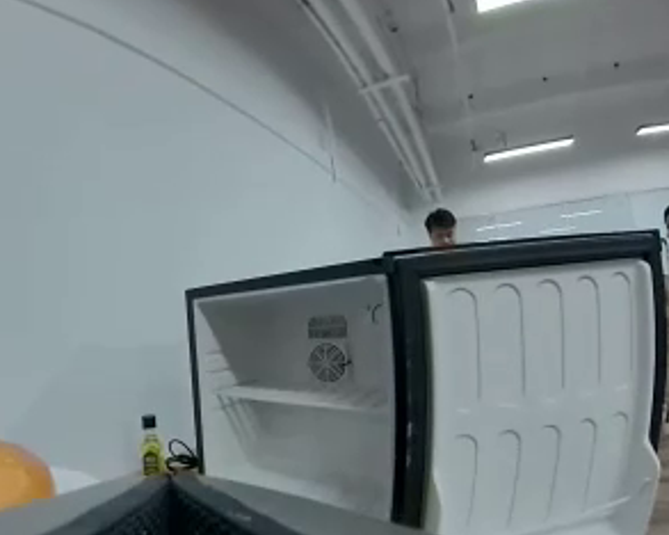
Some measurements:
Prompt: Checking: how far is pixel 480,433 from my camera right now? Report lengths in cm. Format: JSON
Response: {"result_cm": 42.4}

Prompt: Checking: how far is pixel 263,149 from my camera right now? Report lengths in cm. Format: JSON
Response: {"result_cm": 163.7}

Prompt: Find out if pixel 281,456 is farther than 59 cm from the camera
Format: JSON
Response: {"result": true}

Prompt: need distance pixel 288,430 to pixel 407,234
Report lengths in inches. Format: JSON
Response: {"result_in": 172.9}

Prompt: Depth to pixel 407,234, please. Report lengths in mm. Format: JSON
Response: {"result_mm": 4935}

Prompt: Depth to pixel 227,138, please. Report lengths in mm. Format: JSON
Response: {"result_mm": 1363}

